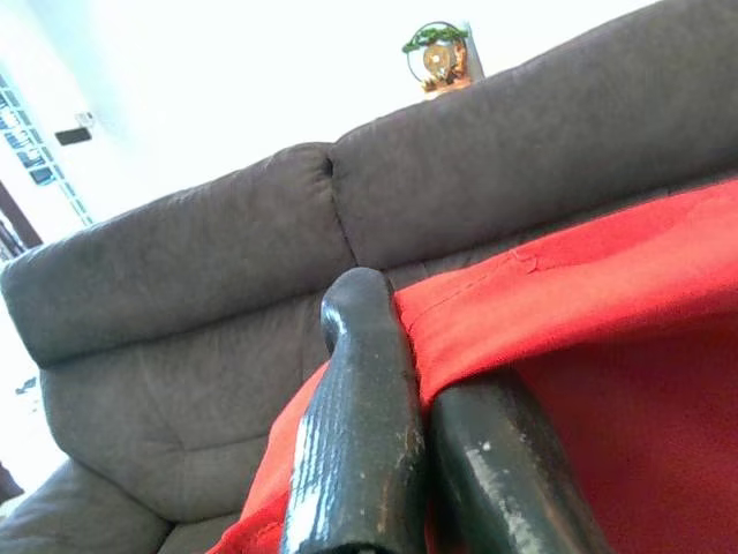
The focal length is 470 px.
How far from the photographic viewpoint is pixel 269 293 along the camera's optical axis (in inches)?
28.12

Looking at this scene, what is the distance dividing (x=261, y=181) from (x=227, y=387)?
1.073 feet

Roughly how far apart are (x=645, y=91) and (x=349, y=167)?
37.1cm

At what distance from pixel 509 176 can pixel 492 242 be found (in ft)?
0.310

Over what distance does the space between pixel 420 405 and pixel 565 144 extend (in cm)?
57.7

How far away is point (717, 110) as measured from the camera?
52.3 centimetres

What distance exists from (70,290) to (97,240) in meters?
0.097

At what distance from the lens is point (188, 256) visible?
2.300ft

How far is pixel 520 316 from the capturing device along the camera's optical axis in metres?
0.065

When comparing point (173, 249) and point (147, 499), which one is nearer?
point (173, 249)

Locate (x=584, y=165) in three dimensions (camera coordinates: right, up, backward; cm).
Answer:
(25.4, 13.6, -56.3)

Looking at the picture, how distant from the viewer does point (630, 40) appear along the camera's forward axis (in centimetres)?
54.5

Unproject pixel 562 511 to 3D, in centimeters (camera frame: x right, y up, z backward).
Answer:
(2.2, -2.7, -5.4)

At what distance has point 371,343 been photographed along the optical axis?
6.5 centimetres

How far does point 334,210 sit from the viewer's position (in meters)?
0.669

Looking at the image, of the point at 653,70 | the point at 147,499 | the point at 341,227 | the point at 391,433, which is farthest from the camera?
the point at 147,499

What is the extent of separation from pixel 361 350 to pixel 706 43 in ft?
2.124

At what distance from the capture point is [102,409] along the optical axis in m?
0.796

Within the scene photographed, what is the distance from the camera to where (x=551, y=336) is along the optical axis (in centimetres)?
6.0

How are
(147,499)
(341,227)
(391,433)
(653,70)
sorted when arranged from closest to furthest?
(391,433), (653,70), (341,227), (147,499)

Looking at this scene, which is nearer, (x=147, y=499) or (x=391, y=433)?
(x=391, y=433)

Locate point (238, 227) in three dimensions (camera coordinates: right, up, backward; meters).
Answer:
(-0.198, 0.072, -0.679)

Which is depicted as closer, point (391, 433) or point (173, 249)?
point (391, 433)
